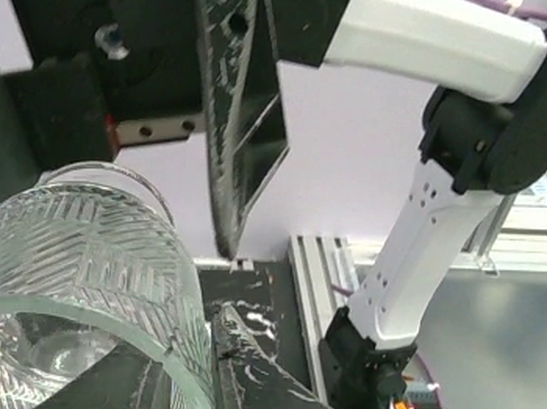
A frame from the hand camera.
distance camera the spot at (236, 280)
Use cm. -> 88.8
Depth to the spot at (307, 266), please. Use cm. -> 93.2
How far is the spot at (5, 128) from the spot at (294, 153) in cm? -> 66.6
